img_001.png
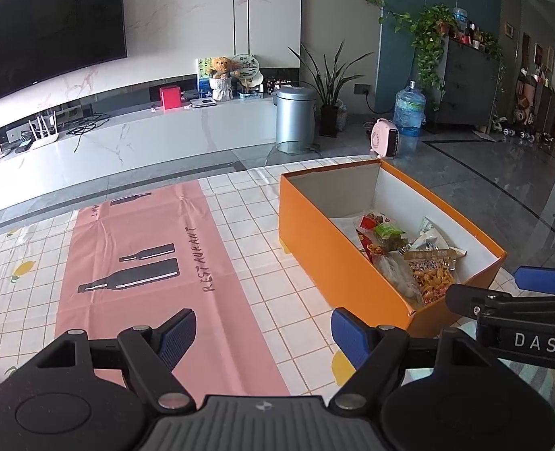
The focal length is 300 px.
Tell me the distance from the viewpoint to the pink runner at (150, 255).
479mm
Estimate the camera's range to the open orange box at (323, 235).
385mm
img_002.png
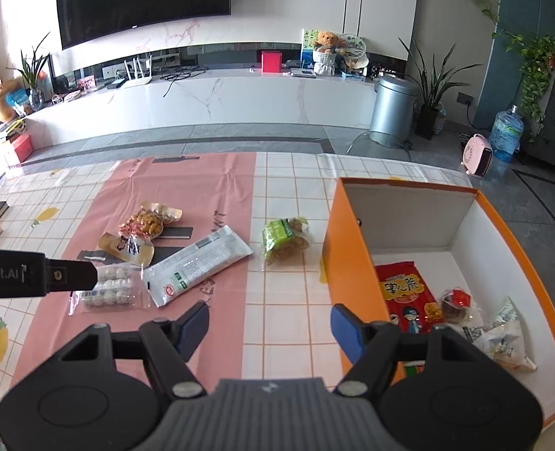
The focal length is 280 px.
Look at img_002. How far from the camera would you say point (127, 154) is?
1400mm
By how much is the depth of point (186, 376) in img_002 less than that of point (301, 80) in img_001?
2031mm
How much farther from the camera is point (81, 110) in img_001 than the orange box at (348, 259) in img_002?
1301mm
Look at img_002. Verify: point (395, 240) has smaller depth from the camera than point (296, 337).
No
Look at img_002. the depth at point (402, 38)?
1486mm
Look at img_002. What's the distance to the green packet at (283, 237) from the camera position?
333mm
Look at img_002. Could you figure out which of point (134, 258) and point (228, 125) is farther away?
Point (228, 125)
